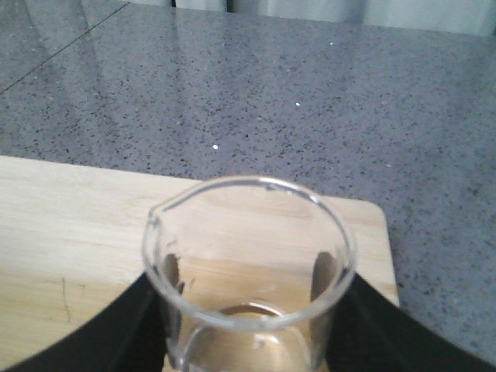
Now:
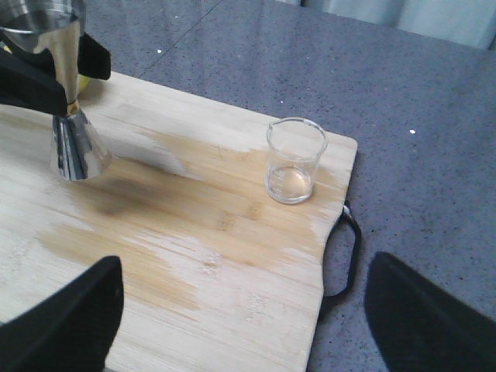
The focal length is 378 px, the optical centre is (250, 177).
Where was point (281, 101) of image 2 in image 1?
[214, 145]
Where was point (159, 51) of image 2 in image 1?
out of view
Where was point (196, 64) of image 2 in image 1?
[56, 104]
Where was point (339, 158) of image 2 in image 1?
[358, 255]
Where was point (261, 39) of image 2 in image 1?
[172, 55]
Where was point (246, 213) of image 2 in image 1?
out of view
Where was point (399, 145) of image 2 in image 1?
[449, 196]
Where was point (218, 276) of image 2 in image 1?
out of view
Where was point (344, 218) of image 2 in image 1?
out of view
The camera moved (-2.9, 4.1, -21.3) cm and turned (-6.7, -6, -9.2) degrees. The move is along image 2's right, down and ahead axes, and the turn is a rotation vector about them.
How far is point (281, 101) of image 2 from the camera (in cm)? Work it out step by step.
Same point in image 1: (214, 145)
Lens distortion: small
Without the rotation = (214, 145) rotated by (6.7, 6, 9.2) degrees = (263, 98)
Parallax in x = 263 - 281 = -18 px
Pixels from centre = 263 - 250 = 13 px
Depth = (focal length * move right - pixels from centre * move ahead) / parallax = (378 * (-2.9) - 13 * (-21.3)) / (-18) = (-1096.2 - (-276.9)) / (-18) = -819.3 / (-18) = 45.5 cm
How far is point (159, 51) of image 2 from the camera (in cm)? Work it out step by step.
Same point in image 1: out of view, so can't triangulate
Depth: about 51.0 cm
